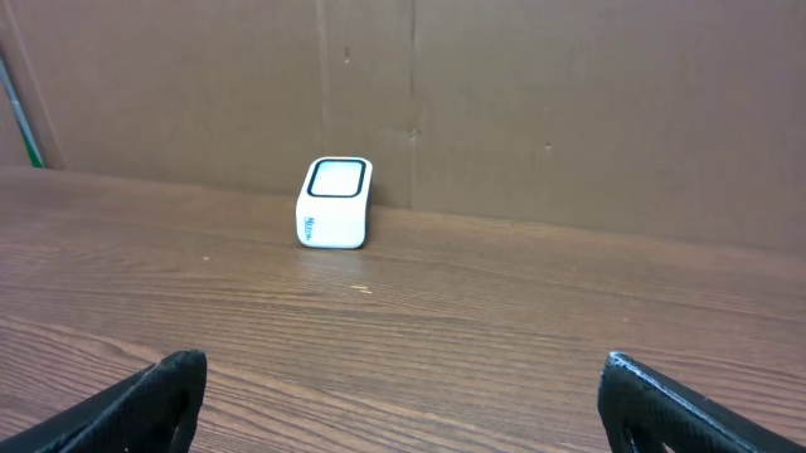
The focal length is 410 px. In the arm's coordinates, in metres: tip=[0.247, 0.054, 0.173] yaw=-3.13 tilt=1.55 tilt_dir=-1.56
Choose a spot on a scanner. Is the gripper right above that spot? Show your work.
Scanner: pixel (335, 203)
Where the gripper would land: below the image
Gap right in the image ≈ -0.082 m
Gap up in the image ≈ 0.412 m
Image right, in the arm's axes = (cos(yaw), sin(yaw)) = (cos(-3.13), sin(-3.13)) = (-1.000, -0.012)
Image up, in the arm's axes = (-sin(yaw), cos(yaw)) = (0.012, -1.000)
Move = gap right × image right + gap up × image up = -0.082 × (-1.000, -0.012) + 0.412 × (0.012, -1.000) = (0.087, -0.411) m
Goal = tip + move = (0.247, 0.054) + (0.087, -0.411) = (0.334, -0.357) m
Length of the move = √(0.087² + (-0.411)²) = 0.420 m
Lined up (within 0.02 m)? 0.420 ≥ 0.02, so no
